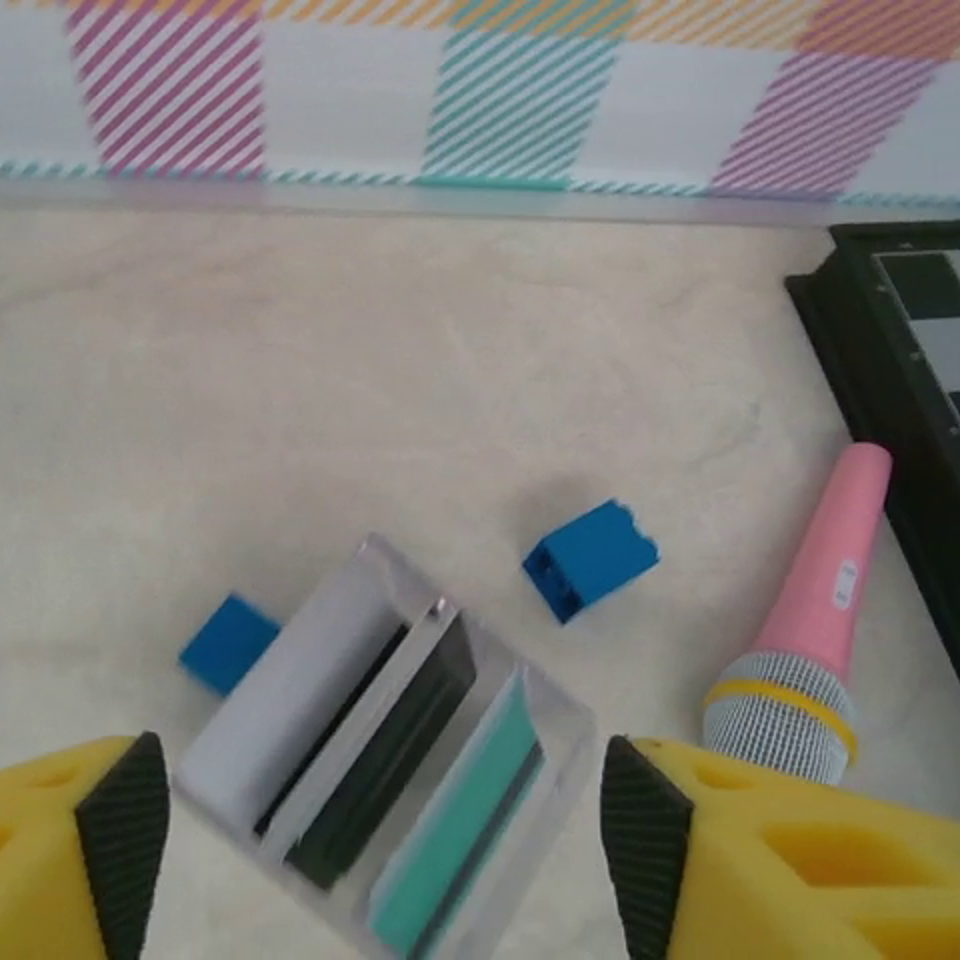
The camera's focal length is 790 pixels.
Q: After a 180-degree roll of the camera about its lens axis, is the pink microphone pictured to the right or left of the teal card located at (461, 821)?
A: left
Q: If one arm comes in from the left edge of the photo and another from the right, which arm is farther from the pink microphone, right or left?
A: left
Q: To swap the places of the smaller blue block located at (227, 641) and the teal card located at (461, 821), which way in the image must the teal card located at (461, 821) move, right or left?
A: left
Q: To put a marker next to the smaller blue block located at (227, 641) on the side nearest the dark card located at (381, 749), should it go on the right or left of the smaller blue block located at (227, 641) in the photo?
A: right
